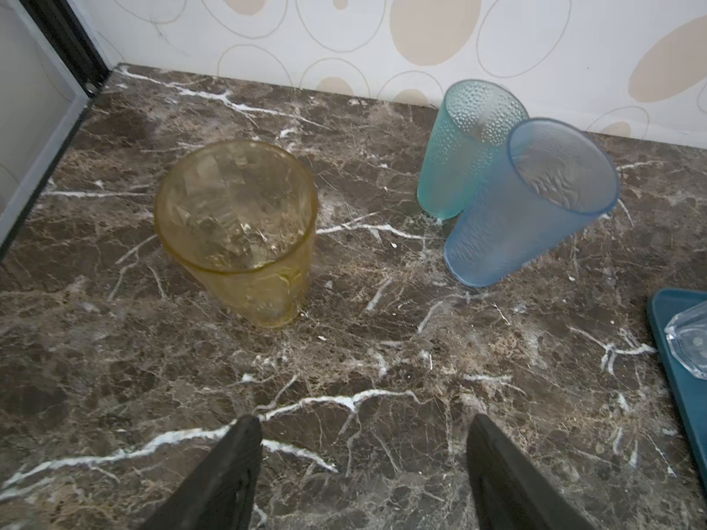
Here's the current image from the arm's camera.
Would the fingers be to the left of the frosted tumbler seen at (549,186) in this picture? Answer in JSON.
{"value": true}
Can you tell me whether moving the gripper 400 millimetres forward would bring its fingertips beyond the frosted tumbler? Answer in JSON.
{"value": true}
